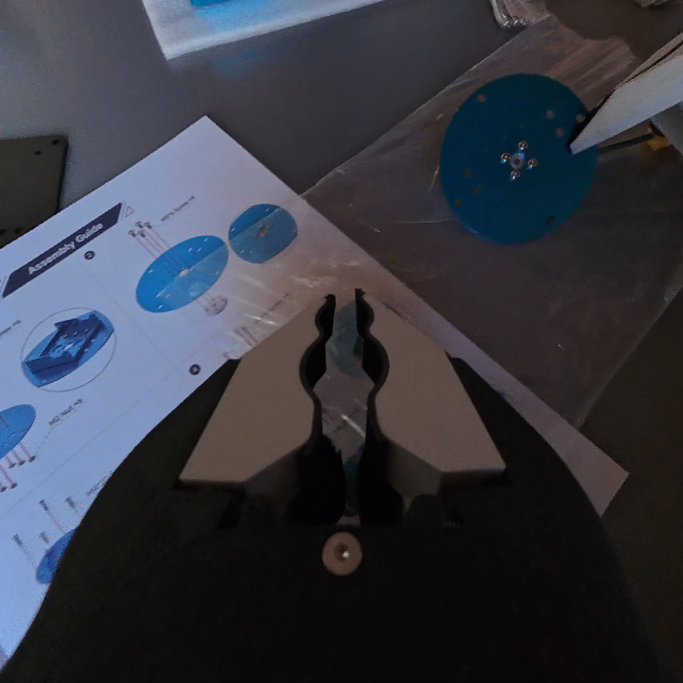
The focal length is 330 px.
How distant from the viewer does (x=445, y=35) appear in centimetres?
20.9

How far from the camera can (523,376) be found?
15.2 centimetres

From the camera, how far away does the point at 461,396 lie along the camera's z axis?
83mm

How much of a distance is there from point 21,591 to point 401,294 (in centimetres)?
19.3

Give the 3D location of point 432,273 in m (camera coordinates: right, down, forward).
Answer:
(0.047, -0.036, 0.165)

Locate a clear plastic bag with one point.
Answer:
(486,296)

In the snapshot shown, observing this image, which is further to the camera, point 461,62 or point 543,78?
point 461,62

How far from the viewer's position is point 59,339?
0.514 ft

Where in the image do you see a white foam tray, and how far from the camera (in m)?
(163, 2), 0.212 m

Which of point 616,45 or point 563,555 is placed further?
point 616,45

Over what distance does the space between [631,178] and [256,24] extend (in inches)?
9.94

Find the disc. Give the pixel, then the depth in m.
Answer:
[490,191], 0.161 m

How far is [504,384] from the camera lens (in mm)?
151

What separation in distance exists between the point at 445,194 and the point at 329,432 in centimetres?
13.2

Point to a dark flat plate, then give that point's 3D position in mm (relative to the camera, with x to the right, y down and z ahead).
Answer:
(11,178), at (-181, -90, 180)

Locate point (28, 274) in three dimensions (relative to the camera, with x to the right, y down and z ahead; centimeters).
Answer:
(-15.5, -3.4, 16.5)

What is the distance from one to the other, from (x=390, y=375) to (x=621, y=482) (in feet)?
0.421

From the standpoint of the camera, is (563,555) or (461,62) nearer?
(563,555)

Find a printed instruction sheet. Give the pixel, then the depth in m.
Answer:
[87,317], 0.160 m

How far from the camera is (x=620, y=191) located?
0.580 feet

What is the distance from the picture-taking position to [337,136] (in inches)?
7.41

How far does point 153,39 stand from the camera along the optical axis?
0.209m
